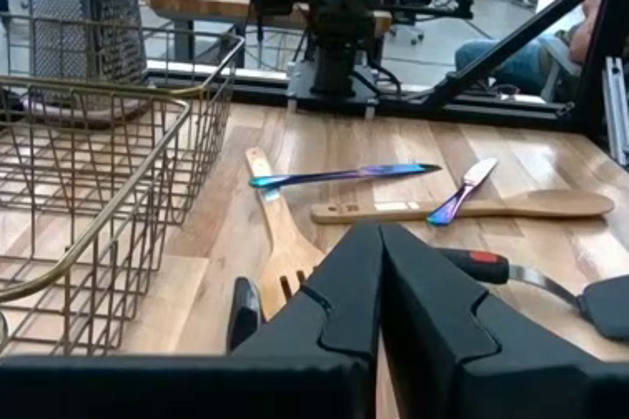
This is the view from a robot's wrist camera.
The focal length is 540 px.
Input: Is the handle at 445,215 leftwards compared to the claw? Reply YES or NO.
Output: NO
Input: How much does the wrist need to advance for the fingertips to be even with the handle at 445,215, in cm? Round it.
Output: Estimated 36cm.
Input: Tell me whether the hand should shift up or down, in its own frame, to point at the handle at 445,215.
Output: You'd move down.
